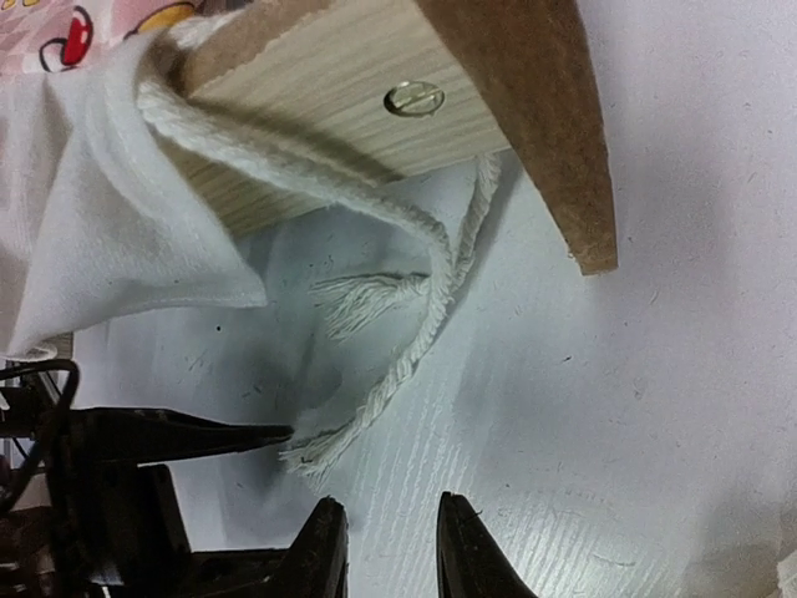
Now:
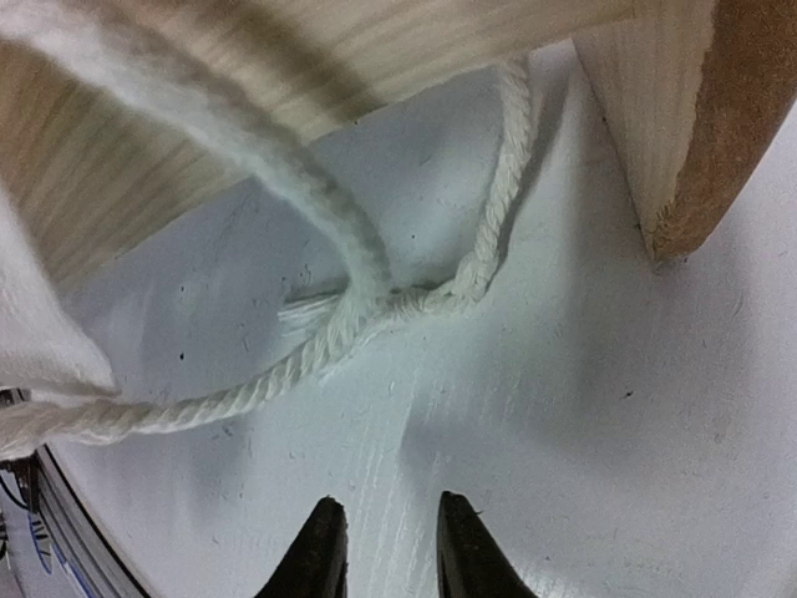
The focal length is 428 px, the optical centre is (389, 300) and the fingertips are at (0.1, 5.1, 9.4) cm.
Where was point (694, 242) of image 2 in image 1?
[607, 264]
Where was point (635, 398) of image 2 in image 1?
[573, 361]
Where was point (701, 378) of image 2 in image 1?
[623, 349]
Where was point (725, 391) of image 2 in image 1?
[641, 359]
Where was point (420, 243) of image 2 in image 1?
[418, 242]
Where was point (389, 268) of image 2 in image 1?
[395, 261]
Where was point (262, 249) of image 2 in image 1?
[293, 241]
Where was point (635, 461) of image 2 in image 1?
[573, 411]
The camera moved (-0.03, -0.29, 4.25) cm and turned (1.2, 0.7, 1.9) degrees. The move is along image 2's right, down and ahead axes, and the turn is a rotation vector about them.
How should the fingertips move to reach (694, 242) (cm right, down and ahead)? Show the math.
Same point in image 1: (607, 264)
Lens distortion: too large to triangulate
Depth by eye ≈ 8.2 cm
Right of the camera ≈ 7.1 cm
Down from the camera ≈ -1.4 cm
From the fingertips = (right, down, depth) − fingertips = (7.1, -1.4, 8.2) − (0.1, 5.1, 9.4) = (7.0, -6.5, -1.2) cm
Would the fingertips close on that exact spot? no
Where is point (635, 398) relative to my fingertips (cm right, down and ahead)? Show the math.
Same point in image 1: (573, 361)
Lens distortion: too large to triangulate
Depth by eye ≈ 9.4 cm
Right of the camera ≈ 6.2 cm
Down from the camera ≈ 2.5 cm
From the fingertips = (right, down, depth) − fingertips = (6.2, 2.5, 9.4) − (0.1, 5.1, 9.4) = (6.1, -2.6, 0.0) cm
Would the fingertips close on that exact spot? no
